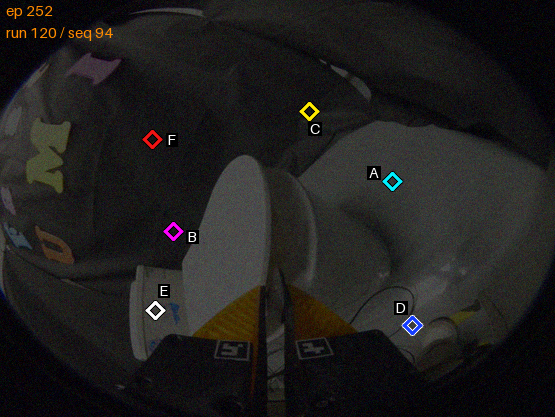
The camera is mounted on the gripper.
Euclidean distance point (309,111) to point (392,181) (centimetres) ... 48.0
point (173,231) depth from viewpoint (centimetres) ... 99.8
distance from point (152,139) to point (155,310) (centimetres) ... 74.8
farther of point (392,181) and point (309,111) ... point (309,111)
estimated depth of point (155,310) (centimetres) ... 38.4
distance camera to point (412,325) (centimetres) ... 25.4
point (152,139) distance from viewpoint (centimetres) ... 66.7
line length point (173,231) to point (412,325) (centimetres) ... 115.6
